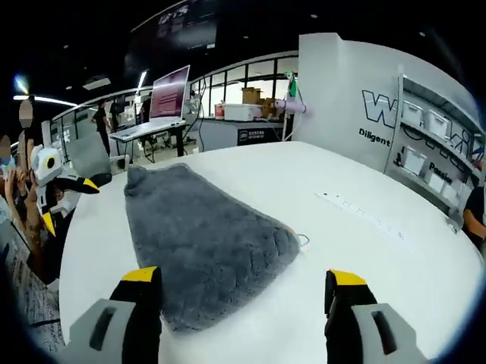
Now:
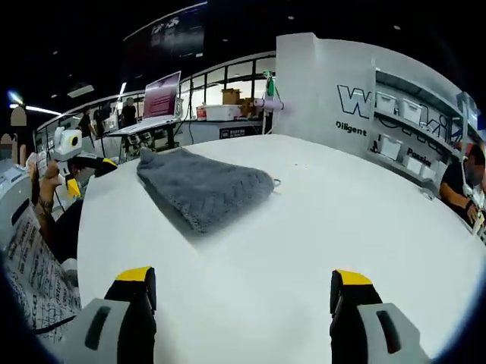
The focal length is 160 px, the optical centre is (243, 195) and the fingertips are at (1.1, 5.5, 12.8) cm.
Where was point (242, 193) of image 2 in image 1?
[248, 278]
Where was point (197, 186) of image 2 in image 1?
[184, 254]
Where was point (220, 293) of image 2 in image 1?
out of view
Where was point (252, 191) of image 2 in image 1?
[265, 273]
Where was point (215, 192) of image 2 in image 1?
[205, 276]
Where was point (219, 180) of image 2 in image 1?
[221, 239]
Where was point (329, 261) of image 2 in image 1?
out of view
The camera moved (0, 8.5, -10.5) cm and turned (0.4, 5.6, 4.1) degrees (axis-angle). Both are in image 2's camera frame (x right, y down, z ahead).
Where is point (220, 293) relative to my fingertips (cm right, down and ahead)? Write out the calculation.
In image 1: out of view, so can't triangulate
Depth ≈ 14.5 cm
Right of the camera ≈ -2.4 cm
Down from the camera ≈ 10.3 cm
From the fingertips = (right, down, depth) − fingertips = (-2.4, 10.3, 14.5) − (1.1, 5.5, 12.8) = (-3.5, 4.8, 1.7) cm
Would the fingertips close on that exact spot? no
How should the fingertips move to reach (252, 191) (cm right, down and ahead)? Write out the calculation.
In image 1: (265, 273)
Lens distortion: small
With the camera's turn undone = (265, 273) rotated by (-0.4, -5.6, -4.1) degrees = (255, 272)
Shift in y = 272 − 191 = 81 px
Pixels from centre = 272 − 195 = 77 px
Depth = (focal length × move down − pixels from centre × move ahead) / shift = (160 × 8.5 − 77 × (-10.5)) / 81 = (1360 − (-808.5)) / 81 = 2168.5 / 81 = 26.8 cm
Right of the camera = (x − centre x) × depth / focal length = (252 − 243) × 26.8 / 160 = 1.5 cm
Down from the camera = (y − centre y) × depth / focal length = (191 − 195) × 26.8 / 160 = -0.7 cm
From the fingertips = (right, down, depth) − fingertips = (1.5, -0.7, 26.8) − (1.1, 5.5, 12.8) = (0.4, -6.2, 14.0) cm
Would the fingertips close on that exact spot? no
